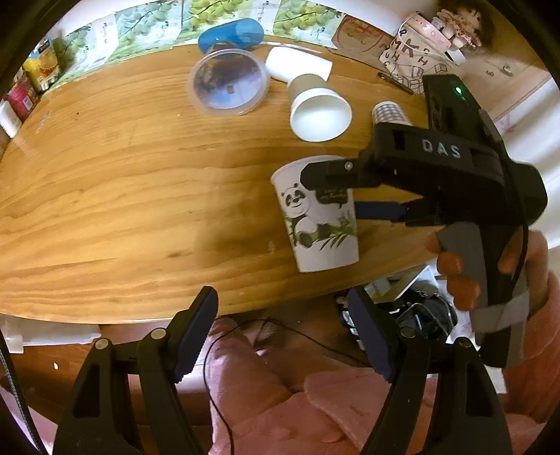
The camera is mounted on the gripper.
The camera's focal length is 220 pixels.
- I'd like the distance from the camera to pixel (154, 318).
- 15.7 cm
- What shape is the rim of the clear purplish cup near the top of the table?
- Its rim is round.
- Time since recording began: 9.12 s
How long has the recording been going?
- The recording has been going for 9.12 s.
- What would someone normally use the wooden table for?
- It is normally used as a flat surface to put things on or work at.
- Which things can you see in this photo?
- I can see a wooden table, several cups, a black gripper, a hand, cables, a doll and someone's bare leg.
